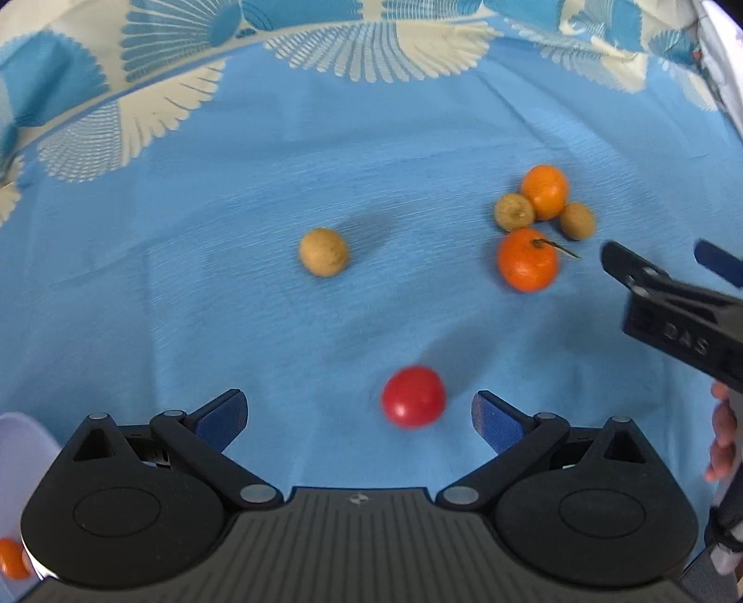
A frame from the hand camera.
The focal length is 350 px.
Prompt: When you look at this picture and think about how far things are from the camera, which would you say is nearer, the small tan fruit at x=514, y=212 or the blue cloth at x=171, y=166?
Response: The small tan fruit.

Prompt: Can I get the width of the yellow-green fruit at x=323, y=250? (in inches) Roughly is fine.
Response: 1 in.

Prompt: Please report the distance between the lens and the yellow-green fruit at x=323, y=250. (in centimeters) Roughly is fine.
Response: 18 cm.

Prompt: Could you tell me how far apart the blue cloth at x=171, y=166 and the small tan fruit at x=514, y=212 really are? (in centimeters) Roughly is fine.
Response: 25 cm.

